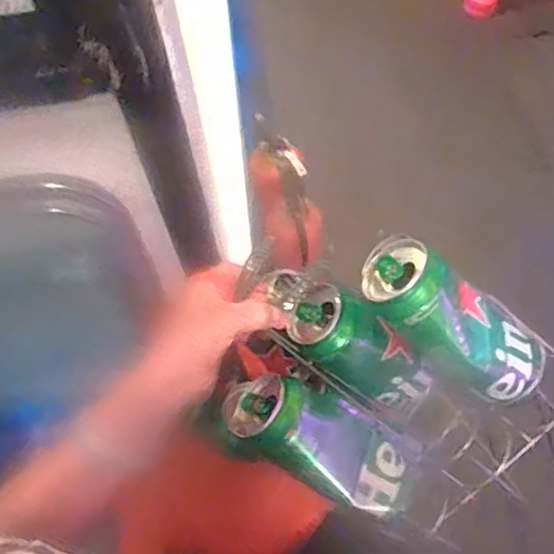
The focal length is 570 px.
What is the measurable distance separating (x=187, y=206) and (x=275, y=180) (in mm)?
688

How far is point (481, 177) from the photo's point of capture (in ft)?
8.820

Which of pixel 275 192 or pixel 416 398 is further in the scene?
pixel 275 192

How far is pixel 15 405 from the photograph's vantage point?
104.8 centimetres

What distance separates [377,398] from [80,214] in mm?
556

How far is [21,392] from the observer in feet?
3.434

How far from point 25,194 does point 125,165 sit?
0.463ft

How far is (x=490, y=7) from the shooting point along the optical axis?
255.6 cm

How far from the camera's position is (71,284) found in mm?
973

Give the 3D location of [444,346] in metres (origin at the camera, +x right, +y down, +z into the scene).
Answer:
(0.127, 0.052, 0.433)

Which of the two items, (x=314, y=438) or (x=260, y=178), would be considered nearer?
(x=314, y=438)

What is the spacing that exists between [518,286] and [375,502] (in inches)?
87.00

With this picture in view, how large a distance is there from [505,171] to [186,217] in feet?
7.208

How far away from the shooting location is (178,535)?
0.580m

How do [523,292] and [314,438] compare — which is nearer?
[314,438]

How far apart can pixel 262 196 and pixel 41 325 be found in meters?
0.685

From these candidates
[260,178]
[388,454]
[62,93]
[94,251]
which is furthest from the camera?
[260,178]

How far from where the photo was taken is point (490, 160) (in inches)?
107.06

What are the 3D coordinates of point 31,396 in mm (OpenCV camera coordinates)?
(-452, 219, 1055)

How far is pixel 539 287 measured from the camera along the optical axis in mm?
2389

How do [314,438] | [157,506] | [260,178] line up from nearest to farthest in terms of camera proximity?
[314,438] → [157,506] → [260,178]

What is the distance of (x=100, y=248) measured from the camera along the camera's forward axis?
37.27 inches

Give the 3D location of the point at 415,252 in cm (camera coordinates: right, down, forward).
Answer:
(10.2, -1.8, 42.4)
